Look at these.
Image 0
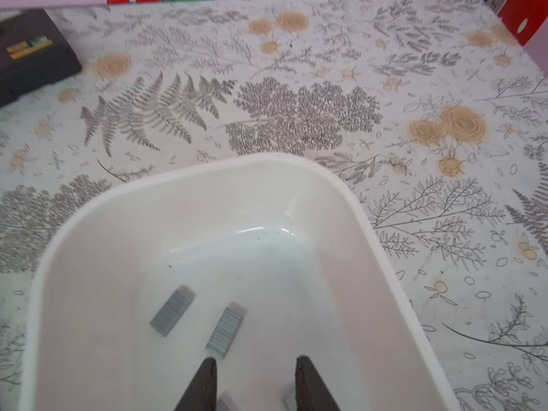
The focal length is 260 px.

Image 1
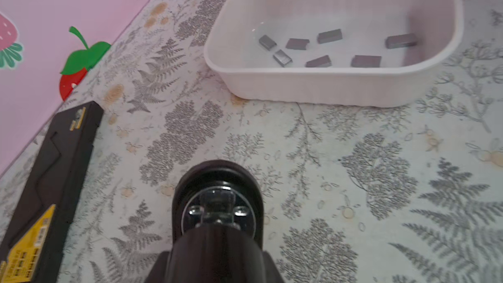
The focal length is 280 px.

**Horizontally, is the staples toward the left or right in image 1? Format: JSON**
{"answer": "right"}

